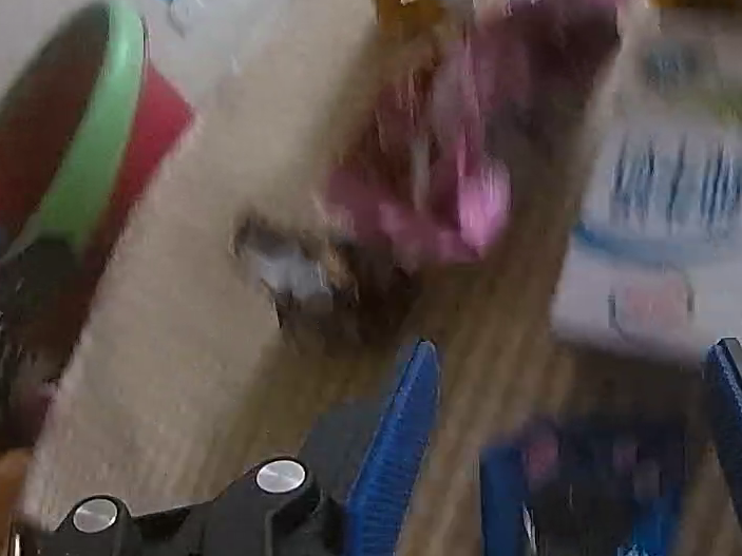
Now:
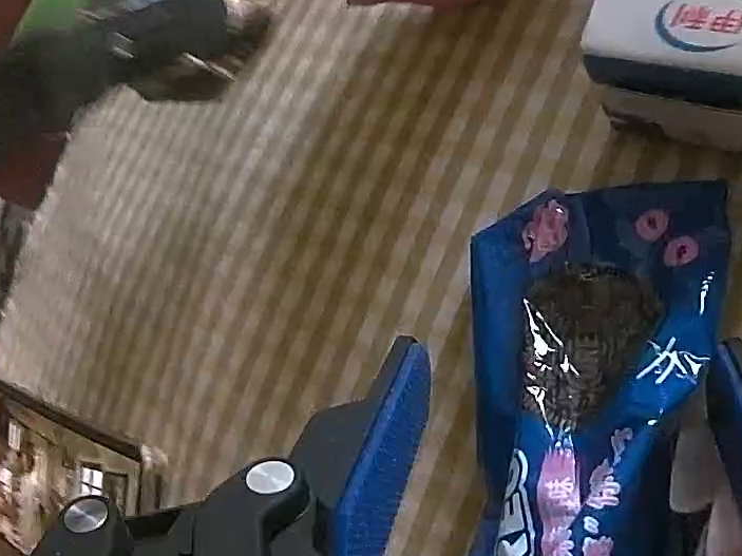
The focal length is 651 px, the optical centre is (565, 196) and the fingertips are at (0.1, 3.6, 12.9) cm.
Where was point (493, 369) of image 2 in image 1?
out of view
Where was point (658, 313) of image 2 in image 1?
[626, 521]
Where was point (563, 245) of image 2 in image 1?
[554, 467]
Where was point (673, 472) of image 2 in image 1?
out of view
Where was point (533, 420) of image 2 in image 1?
out of view
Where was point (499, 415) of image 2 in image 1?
out of view
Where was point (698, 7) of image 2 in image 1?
[642, 292]
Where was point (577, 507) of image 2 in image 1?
out of view
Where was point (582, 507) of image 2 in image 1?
out of view
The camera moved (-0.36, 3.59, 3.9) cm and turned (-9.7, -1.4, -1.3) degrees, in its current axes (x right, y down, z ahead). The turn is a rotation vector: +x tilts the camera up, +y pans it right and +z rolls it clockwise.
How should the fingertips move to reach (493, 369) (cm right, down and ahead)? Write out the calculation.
Match in image 1: out of view, so can't triangulate
Depth by eye ≈ 13.2 cm
Right of the camera = (x - centre x) * depth / focal length = (493 - 565) * 13.2 / 651 = -1.5 cm
Down from the camera = (y - centre y) * depth / focal length = (369 - 196) * 13.2 / 651 = 3.5 cm
Offset = (right, down, depth) - fingertips = (-1.5, 3.5, 13.2) - (0.1, 3.6, 12.9) = (-1.6, -0.1, 0.3) cm
Between the fingers? yes
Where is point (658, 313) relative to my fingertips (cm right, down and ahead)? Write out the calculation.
Match in image 1: (626, 521)
Lens distortion: too large to triangulate
Depth by eye ≈ 13.0 cm
Right of the camera = (x - centre x) * depth / focal length = (658 - 565) * 13.0 / 651 = 1.9 cm
Down from the camera = (y - centre y) * depth / focal length = (313 - 196) * 13.0 / 651 = 2.3 cm
Offset = (right, down, depth) - fingertips = (1.9, 2.3, 13.0) - (0.1, 3.6, 12.9) = (1.8, -1.3, 0.1) cm
Between the fingers? maybe
